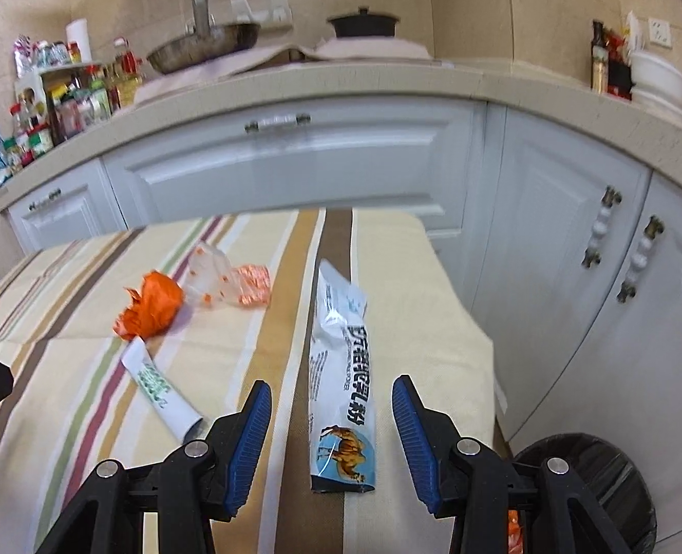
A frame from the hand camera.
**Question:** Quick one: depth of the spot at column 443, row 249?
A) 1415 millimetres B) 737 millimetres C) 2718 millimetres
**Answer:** B

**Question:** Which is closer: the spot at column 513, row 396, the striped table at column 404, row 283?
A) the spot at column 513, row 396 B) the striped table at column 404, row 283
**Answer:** B

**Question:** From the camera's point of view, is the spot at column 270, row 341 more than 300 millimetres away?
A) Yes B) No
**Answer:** B

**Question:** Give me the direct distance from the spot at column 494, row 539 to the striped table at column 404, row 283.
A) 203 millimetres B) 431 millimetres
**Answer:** A

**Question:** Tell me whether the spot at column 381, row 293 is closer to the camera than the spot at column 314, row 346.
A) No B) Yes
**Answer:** A

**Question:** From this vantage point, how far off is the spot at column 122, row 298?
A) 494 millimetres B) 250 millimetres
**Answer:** B

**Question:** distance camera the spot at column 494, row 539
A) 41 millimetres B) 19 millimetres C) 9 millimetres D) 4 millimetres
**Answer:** A

